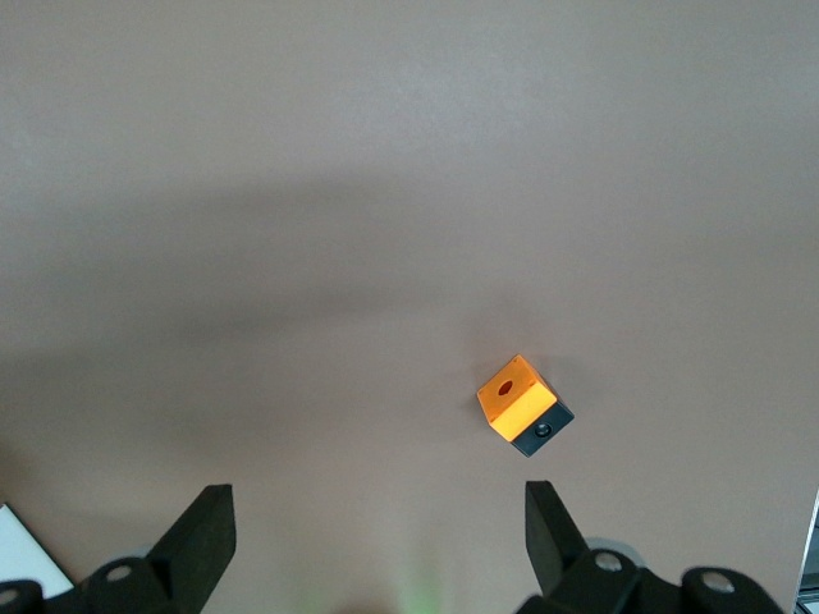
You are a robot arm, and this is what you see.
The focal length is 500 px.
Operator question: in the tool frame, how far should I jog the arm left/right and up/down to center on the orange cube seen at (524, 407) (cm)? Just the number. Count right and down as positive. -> (13.3, 8.8)
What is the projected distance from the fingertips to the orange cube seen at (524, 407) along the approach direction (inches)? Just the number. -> 14.1
